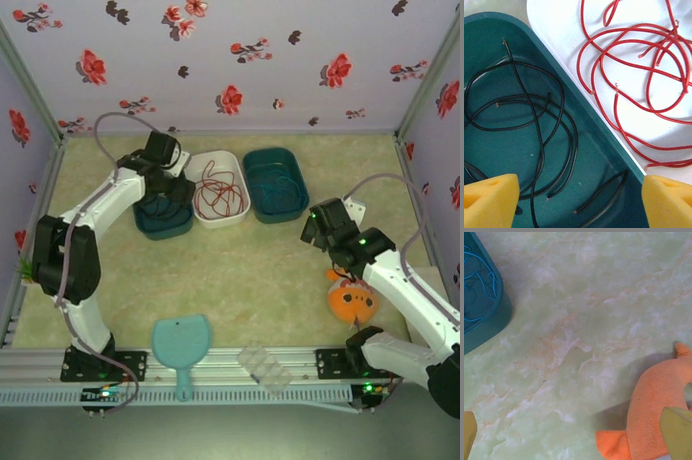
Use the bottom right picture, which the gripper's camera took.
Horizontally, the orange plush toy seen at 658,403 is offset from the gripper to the right.
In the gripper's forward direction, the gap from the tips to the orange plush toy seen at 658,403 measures 69 mm.
